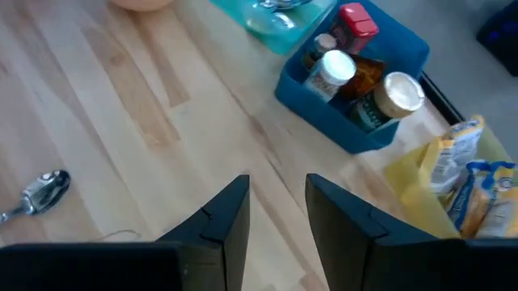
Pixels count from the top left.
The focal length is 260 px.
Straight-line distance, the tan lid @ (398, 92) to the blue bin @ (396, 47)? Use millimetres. Around 209 millimetres
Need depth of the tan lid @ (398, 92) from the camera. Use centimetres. Around 33.8 centimetres
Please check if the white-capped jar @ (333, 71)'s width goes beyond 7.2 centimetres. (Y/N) N
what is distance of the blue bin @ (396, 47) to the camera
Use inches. Around 19.4 inches
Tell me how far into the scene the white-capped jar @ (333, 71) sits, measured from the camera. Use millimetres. Around 327 millimetres
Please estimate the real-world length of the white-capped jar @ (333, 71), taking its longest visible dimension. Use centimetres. Around 6.1 centimetres
